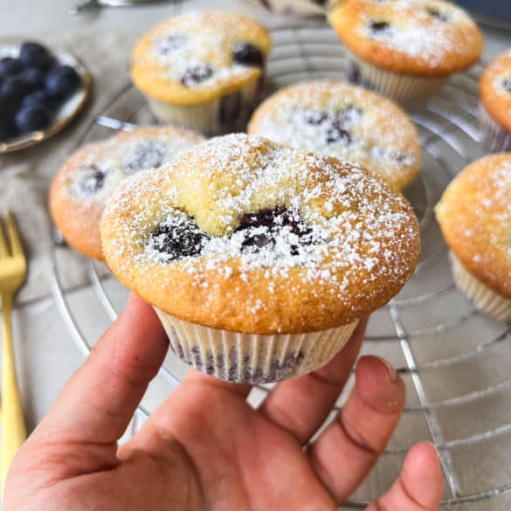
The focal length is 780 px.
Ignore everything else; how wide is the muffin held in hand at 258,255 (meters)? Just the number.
0.079
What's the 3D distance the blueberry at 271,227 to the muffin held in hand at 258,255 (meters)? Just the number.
0.010
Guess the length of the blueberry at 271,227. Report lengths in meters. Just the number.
0.019
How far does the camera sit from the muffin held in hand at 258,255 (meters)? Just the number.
0.193
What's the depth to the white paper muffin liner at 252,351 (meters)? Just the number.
0.209
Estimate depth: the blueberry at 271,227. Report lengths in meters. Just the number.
0.198
